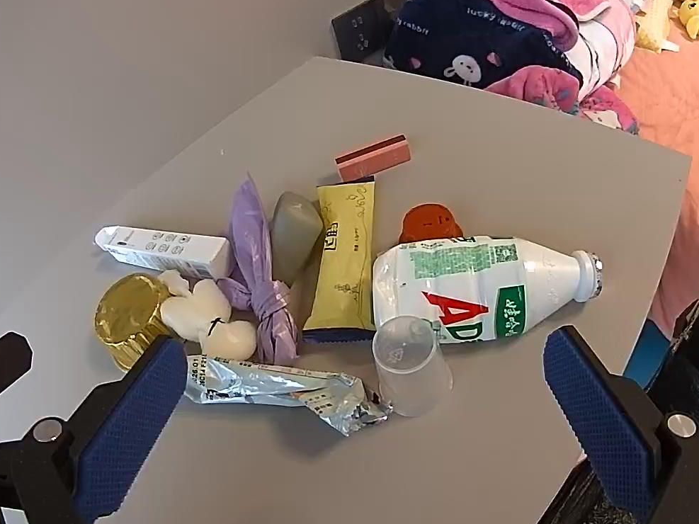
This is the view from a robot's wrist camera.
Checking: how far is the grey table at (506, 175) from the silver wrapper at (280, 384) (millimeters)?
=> 238 millimeters.
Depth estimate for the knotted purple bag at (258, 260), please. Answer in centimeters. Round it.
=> 29 centimeters.
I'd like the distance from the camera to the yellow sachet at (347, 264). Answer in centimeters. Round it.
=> 29 centimeters.
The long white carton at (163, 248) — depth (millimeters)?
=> 329 millimeters.
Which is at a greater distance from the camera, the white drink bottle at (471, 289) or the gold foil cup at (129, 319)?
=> The gold foil cup.
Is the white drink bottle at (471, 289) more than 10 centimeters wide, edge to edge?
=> No.
